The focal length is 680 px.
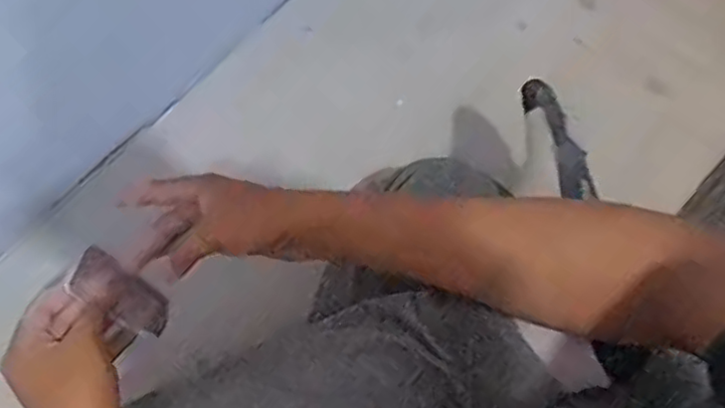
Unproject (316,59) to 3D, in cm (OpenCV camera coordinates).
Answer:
(-5.8, -18.3, 86.1)

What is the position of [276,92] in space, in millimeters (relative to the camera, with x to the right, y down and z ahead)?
(-110, -144, 875)

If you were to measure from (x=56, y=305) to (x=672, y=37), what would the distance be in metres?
0.694

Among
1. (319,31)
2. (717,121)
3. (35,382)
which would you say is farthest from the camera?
(319,31)

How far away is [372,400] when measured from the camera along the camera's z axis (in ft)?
1.659

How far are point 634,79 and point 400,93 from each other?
10.82 inches

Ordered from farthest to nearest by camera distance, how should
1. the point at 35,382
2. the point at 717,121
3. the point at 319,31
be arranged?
the point at 319,31
the point at 717,121
the point at 35,382

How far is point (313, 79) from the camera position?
87.0 centimetres

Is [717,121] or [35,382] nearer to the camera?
[35,382]

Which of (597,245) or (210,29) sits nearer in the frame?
(597,245)

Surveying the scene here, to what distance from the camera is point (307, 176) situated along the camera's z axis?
894mm

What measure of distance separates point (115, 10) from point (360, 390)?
58.2cm

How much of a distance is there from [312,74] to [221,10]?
139 millimetres

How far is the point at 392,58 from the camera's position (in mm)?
859

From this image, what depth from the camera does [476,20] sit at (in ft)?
2.661

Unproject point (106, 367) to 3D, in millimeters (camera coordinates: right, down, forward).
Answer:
(-178, 114, 472)

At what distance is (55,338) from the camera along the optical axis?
48.2 centimetres

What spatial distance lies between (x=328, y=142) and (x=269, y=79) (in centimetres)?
11.2

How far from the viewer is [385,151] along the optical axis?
889 millimetres

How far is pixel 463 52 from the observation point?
0.829m

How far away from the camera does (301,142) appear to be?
0.889 metres

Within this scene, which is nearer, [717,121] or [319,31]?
[717,121]

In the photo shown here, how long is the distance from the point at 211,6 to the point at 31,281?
1.319 ft
